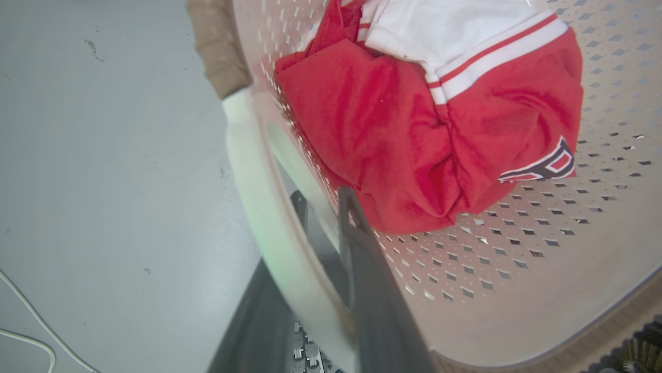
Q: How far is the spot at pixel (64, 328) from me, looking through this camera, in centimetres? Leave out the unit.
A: 46.0
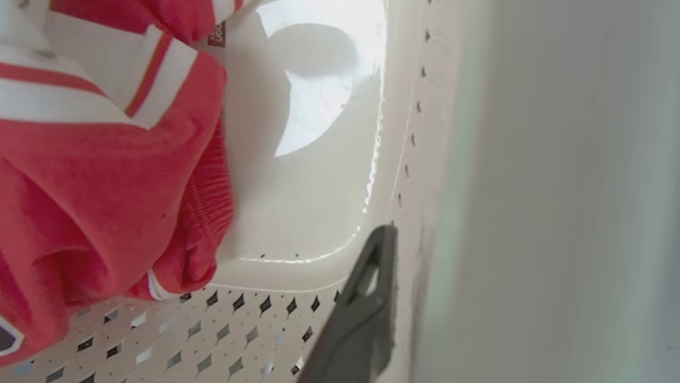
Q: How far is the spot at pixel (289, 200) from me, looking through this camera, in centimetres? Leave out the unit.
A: 21.9
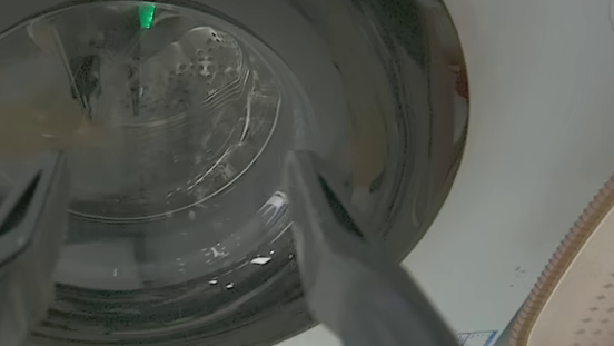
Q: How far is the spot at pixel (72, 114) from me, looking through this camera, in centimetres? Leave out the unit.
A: 42.3
